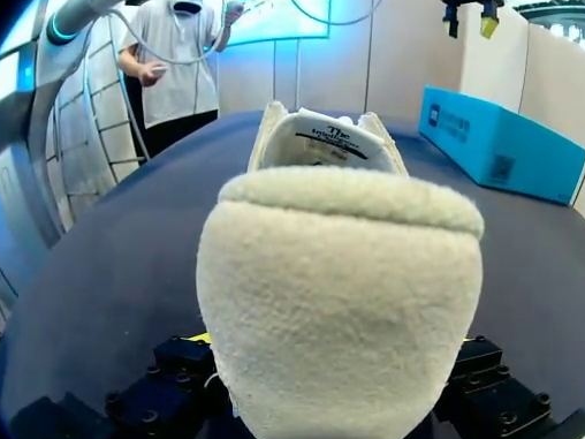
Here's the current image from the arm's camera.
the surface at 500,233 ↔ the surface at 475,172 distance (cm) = 16.3
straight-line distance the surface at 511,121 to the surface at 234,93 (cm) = 186.3
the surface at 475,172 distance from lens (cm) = 31.8
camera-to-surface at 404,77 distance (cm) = 137.6
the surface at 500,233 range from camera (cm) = 20.4
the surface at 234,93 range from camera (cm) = 169.7
